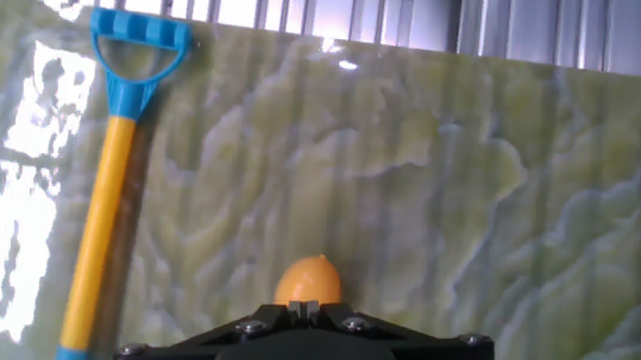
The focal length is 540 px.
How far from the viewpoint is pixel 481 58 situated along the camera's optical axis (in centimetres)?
43.3

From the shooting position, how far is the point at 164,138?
43.4 centimetres

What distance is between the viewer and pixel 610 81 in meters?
0.43

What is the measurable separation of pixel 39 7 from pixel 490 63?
1.230 ft

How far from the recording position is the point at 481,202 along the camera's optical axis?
424 mm

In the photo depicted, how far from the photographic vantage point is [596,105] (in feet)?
1.40

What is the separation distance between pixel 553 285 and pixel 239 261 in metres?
0.24

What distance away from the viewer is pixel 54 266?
42.8 centimetres

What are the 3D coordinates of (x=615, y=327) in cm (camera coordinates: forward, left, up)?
(41.4, -22.3, -11.1)

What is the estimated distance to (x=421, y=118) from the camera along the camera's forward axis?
0.43 metres

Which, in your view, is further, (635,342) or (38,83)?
(38,83)

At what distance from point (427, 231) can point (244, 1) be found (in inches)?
9.44

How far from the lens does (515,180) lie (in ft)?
1.39

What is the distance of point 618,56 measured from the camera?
431 millimetres

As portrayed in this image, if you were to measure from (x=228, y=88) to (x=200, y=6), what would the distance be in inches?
2.94

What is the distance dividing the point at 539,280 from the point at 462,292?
5.9 cm

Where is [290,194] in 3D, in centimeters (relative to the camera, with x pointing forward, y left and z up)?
(42.8, 2.4, -1.1)

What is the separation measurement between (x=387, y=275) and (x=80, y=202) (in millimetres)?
251

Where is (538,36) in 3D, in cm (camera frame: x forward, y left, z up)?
(43.4, -17.5, 11.6)
